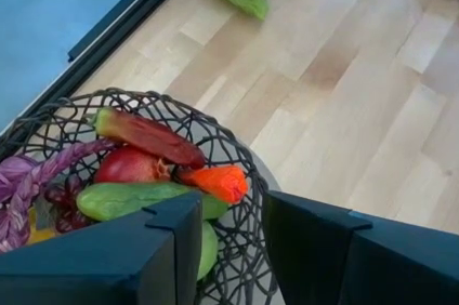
If the image is rotated 180 degrees, which side of the orange carrot does the red pepper at (147, 134) end up on: right or left?
right
To stop the red pepper at (147, 134) from being pushed sideways into the orange carrot, which side of the red pepper at (147, 134) should a stopper go on, right or left, as the camera sees it?
right
Using top-left origin pixel coordinates, which of the orange carrot or the red pepper at (147, 134) has the maximum vertical coordinate?
the orange carrot
